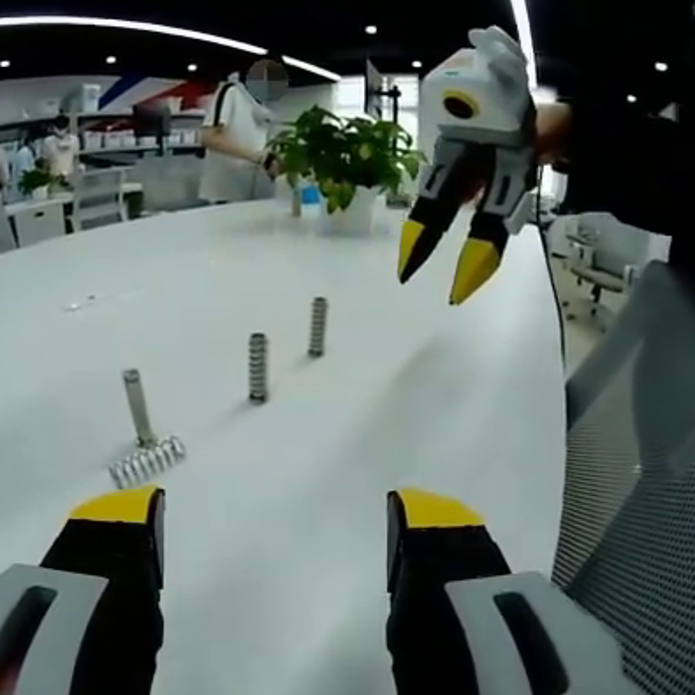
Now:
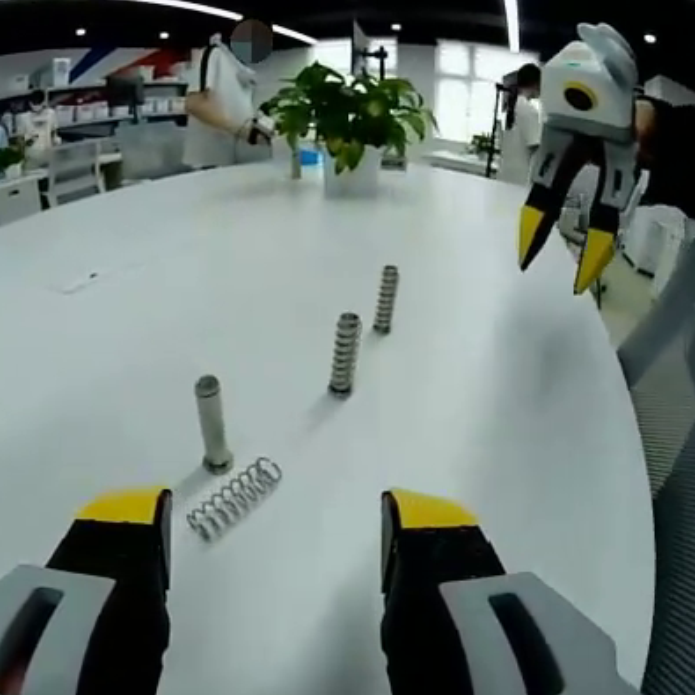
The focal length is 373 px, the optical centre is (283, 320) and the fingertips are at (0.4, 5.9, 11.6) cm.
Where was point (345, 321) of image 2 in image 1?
[255, 339]
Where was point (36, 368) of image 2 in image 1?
[37, 365]
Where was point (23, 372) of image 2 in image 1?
[27, 367]
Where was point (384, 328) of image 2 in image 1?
[317, 351]
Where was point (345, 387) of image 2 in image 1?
[261, 395]
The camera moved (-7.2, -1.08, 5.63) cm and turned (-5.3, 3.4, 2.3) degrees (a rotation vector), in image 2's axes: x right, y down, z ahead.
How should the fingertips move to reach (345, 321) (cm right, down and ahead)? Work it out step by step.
In image 1: (255, 339)
Lens distortion: small
Without the rotation = (255, 339) rotated by (5.3, -3.4, -2.3) degrees = (233, 306)
Parallax in x = 233 − 345 = -112 px
Pixels from centre = 233 − 283 = -50 px
Depth = (focal length × move right − pixels from centre × move ahead) ÷ parallax = (373 × (-7.2) − (-50) × 5.63) ÷ (-112) = (-2685.6 − (-281.5)) ÷ (-112) = -2404.1 ÷ (-112) = 21.5 cm
Right of the camera = (x − centre x) × depth ÷ focal length = (345 − 283) × 21.5 ÷ 373 = 3.6 cm
Down from the camera = (y − centre y) × depth ÷ focal length = (321 − 320) × 21.5 ÷ 373 = 0.1 cm
From the fingertips = (right, down, depth) − fingertips = (3.6, 0.1, 21.5) − (0.4, 5.9, 11.6) = (3.2, -5.8, 9.9) cm
Between the fingers? no
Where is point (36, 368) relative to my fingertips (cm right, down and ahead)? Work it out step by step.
In image 1: (37, 365)
Lens distortion: too large to triangulate
Depth ≈ 25.3 cm
Right of the camera ≈ -20.1 cm
Down from the camera ≈ 3.9 cm
From the fingertips = (right, down, depth) − fingertips = (-20.1, 3.9, 25.3) − (0.4, 5.9, 11.6) = (-20.5, -2.0, 13.7) cm
Between the fingers? no
